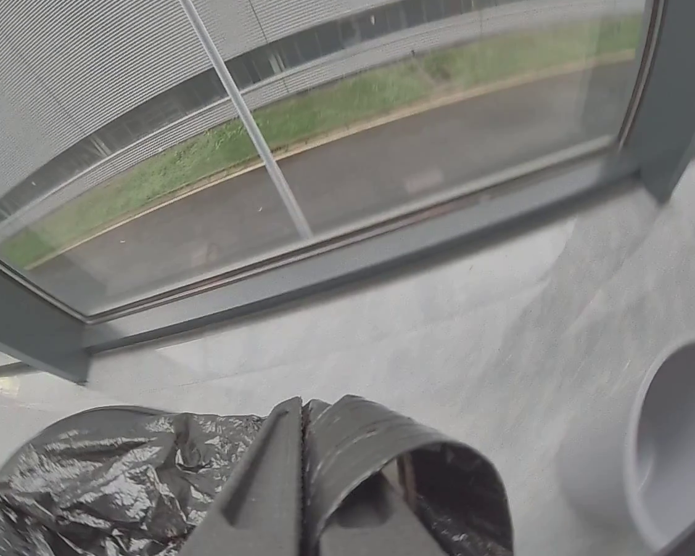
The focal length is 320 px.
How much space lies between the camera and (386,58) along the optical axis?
38.0 cm

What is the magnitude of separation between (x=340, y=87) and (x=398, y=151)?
16.5 cm

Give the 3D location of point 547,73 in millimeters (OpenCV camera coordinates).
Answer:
(371, -349, 457)

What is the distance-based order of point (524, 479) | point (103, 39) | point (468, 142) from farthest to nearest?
point (468, 142)
point (524, 479)
point (103, 39)

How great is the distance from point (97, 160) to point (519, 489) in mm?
811

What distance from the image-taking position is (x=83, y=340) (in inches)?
24.97

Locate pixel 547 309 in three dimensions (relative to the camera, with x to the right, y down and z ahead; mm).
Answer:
(361, 63, 538)

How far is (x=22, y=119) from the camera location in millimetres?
270

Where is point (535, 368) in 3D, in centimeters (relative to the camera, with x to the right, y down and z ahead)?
(31.5, 15.6, 49.9)

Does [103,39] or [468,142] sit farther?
[468,142]

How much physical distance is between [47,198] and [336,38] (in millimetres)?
528

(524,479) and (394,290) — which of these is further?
(394,290)

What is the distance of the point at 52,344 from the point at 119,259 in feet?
0.94

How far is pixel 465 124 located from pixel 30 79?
67.8 cm

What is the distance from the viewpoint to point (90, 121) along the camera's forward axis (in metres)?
0.32

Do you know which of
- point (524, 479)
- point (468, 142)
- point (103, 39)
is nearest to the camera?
point (103, 39)

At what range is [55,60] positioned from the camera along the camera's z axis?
0.768 feet

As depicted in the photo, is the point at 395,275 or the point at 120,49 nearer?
the point at 120,49

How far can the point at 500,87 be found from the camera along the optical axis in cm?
46.4

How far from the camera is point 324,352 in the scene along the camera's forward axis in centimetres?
58.3

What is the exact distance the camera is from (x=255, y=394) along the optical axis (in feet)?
1.85

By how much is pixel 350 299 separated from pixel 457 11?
1.689ft

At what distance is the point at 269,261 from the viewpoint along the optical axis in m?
0.64
